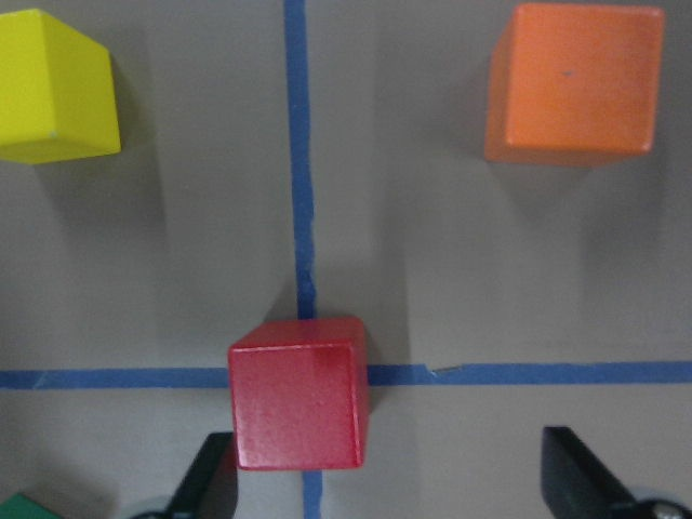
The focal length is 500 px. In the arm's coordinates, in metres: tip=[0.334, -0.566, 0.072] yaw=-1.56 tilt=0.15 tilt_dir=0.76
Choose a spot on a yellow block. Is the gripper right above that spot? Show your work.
Yellow block: pixel (58, 116)
Spot straight below the gripper: (390, 382)
Error right in the image ≈ -0.125 m
Error up in the image ≈ 0.116 m
Image right, in the arm's axes = (cos(yaw), sin(yaw)) = (cos(-1.56), sin(-1.56)) = (0.011, -1.000)
Image up, in the arm's axes = (-sin(yaw), cos(yaw)) = (1.000, 0.011)
Move = error right · image right + error up · image up = -0.125 · (0.011, -1.000) + 0.116 · (1.000, 0.011) = (0.115, 0.126) m
New position = tip + move = (0.334, -0.566) + (0.115, 0.126) = (0.449, -0.440) m
Length of the move = √(0.115² + 0.126²) = 0.171 m
Lined up (within 0.02 m)? 0.171 ≥ 0.02, so no
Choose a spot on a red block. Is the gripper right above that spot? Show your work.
Red block: pixel (298, 372)
Spot straight below the gripper: (390, 382)
Error right in the image ≈ -0.033 m
Error up in the image ≈ 0.016 m
Image right, in the arm's axes = (cos(yaw), sin(yaw)) = (cos(-1.56), sin(-1.56)) = (0.011, -1.000)
Image up, in the arm's axes = (-sin(yaw), cos(yaw)) = (1.000, 0.011)
Move = error right · image right + error up · image up = -0.033 · (0.011, -1.000) + 0.016 · (1.000, 0.011) = (0.016, 0.033) m
New position = tip + move = (0.334, -0.566) + (0.016, 0.033) = (0.350, -0.533) m
Length of the move = √(0.016² + 0.033²) = 0.037 m
Lined up (within 0.02 m)? 0.037 ≥ 0.02, so no
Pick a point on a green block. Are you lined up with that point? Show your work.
Green block: pixel (17, 503)
Spot straight below the gripper: (390, 382)
Error right in the image ≈ -0.190 m
Error up in the image ≈ -0.061 m
Image right, in the arm's axes = (cos(yaw), sin(yaw)) = (cos(-1.56), sin(-1.56)) = (0.011, -1.000)
Image up, in the arm's axes = (-sin(yaw), cos(yaw)) = (1.000, 0.011)
Move = error right · image right + error up · image up = -0.190 · (0.011, -1.000) + (-0.061) · (1.000, 0.011) = (-0.063, 0.189) m
New position = tip + move = (0.334, -0.566) + (-0.063, 0.189) = (0.271, -0.377) m
Length of the move = √((-0.063)² + 0.189²) = 0.199 m
Lined up (within 0.02 m)? 0.199 ≥ 0.02, so no
